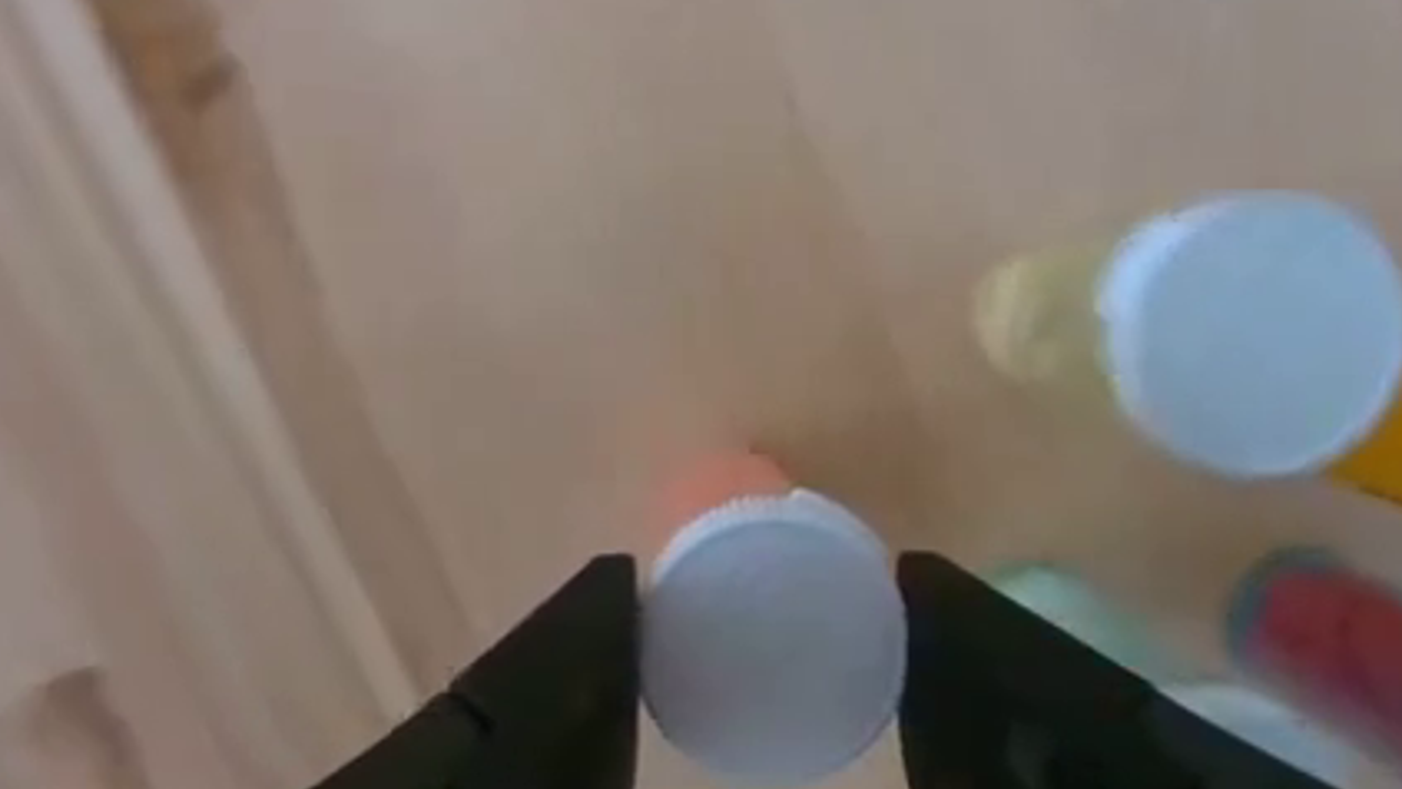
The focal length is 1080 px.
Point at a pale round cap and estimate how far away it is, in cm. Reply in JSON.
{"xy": [777, 608], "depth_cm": 9.7}
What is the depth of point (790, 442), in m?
0.17
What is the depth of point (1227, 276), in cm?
10.1
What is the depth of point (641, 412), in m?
0.17
